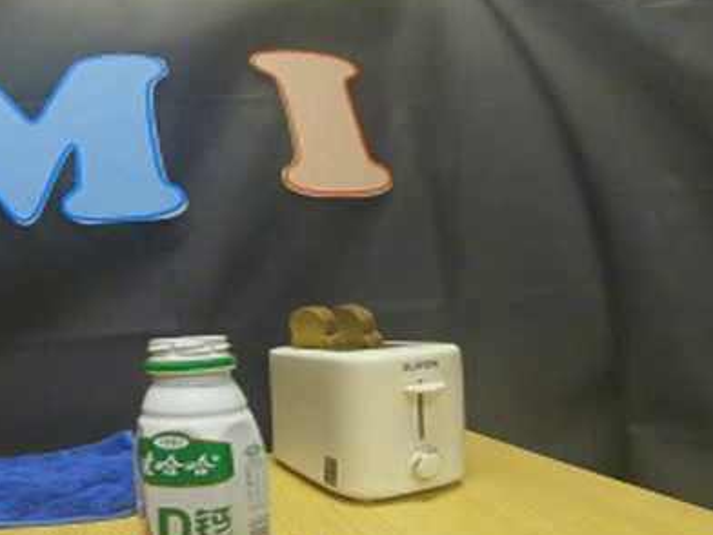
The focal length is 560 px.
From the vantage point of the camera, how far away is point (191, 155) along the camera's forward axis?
2.085ft

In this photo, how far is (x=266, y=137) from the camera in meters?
0.681

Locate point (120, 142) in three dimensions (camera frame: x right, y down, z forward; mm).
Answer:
(-261, -176, 598)

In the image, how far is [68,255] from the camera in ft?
1.823

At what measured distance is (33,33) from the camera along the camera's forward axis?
1.881 ft

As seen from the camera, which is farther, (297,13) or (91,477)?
(297,13)

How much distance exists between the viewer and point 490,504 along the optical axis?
0.418 meters

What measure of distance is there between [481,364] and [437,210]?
0.798 ft

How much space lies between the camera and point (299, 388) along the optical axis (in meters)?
0.506

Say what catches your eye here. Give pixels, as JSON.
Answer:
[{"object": "water bottle", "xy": [200, 514]}]

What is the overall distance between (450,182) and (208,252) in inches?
14.94

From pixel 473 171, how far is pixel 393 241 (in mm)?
198

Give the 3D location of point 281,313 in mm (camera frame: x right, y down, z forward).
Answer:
(-93, 64, 658)

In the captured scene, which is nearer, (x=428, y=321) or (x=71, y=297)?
(x=71, y=297)

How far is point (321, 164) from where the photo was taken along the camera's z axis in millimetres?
708

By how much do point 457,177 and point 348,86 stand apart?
20.5cm

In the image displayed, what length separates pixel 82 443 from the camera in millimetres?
536

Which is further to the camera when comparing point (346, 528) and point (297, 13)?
point (297, 13)
